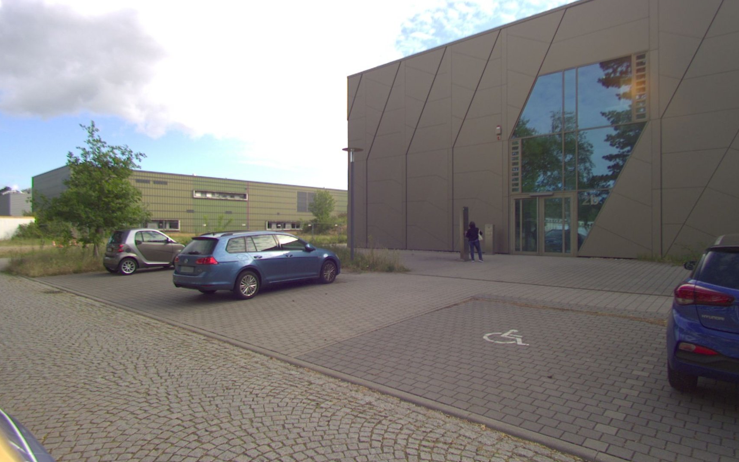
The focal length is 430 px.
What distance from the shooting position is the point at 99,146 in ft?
54.2

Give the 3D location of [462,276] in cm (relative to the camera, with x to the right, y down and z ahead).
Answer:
(273, 129, 1262)

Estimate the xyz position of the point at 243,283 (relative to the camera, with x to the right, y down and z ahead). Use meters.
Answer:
(-2.75, 1.12, 9.35)

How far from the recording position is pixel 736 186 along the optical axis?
1396 centimetres

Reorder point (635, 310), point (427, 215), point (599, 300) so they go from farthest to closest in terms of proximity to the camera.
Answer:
1. point (427, 215)
2. point (599, 300)
3. point (635, 310)

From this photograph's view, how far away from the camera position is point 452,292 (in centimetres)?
992

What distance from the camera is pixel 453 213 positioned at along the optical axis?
2064 centimetres

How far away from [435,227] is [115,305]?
14.9 meters

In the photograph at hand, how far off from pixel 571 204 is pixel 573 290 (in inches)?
331

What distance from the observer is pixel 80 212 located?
15.9m

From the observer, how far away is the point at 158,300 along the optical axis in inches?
389

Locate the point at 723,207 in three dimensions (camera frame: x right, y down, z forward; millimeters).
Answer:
(11498, -764, 14189)

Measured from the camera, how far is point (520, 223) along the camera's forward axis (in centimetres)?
1844

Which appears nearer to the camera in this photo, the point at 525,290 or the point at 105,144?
the point at 525,290

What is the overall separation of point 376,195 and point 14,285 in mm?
16032

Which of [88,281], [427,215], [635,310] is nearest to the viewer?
[635,310]

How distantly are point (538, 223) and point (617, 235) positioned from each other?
114 inches

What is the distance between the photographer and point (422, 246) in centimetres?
2178

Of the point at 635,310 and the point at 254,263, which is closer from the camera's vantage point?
the point at 635,310

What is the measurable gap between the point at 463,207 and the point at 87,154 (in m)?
15.3

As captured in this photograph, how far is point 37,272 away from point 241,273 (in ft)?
33.8

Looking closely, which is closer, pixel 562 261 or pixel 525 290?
pixel 525 290

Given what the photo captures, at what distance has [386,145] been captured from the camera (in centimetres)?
2328
